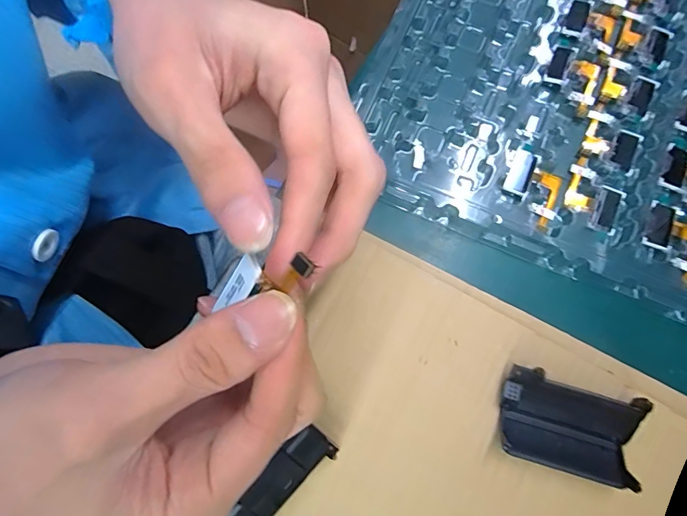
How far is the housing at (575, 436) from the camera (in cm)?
23.1
